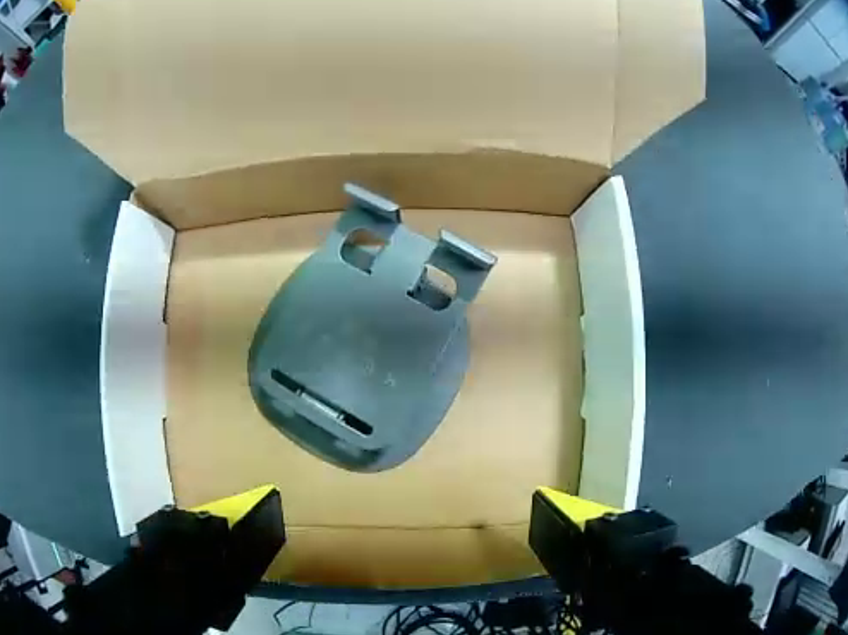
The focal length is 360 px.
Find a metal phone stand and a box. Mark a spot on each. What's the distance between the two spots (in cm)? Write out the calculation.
Metal phone stand: pixel (359, 364), depth: about 12.3 cm
Box: pixel (136, 364), depth: about 12.6 cm
Offset across the image: about 10.2 cm
Depth offset = 12.6 - 12.3 = 0.3 cm
Straight-line distance = sqrt(offset across the image^2 + depth offset^2) = sqrt(10.2^2 + 0.3^2) = 10.2 cm
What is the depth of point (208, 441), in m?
0.14
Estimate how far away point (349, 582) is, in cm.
13.7
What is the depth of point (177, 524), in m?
0.07
